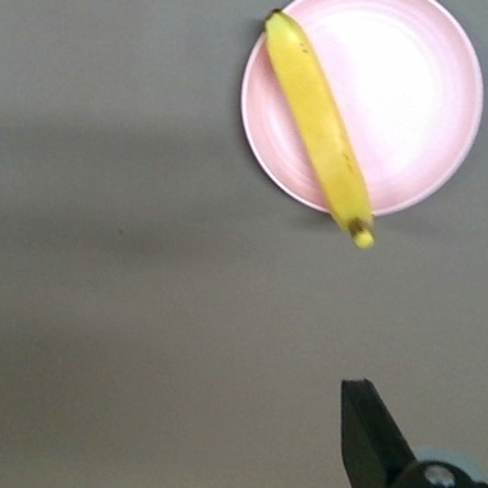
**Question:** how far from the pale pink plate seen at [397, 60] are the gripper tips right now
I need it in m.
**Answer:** 0.413m

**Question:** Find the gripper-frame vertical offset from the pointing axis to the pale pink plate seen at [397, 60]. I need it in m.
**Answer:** Up: 0.120m

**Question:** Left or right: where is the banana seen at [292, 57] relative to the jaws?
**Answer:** Right

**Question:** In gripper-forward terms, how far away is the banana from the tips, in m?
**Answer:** 0.318m

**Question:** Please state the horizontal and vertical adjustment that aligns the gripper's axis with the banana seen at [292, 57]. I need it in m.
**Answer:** Right: 0.081m, then up: 0.119m

